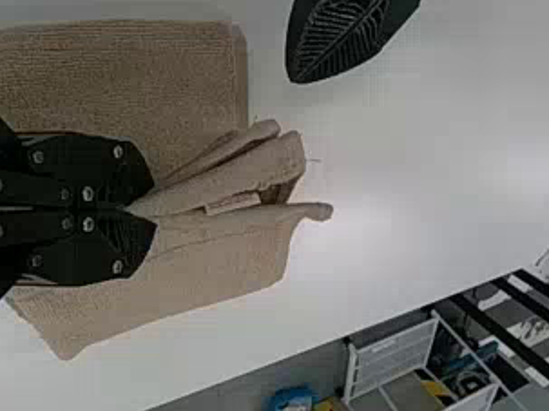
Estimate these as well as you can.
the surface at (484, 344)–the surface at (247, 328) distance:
2.52m
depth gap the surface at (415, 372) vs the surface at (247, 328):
1.81m
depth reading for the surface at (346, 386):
1.98m
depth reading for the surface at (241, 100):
0.29m
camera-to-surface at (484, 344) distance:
2.40m
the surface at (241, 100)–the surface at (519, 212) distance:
0.44m
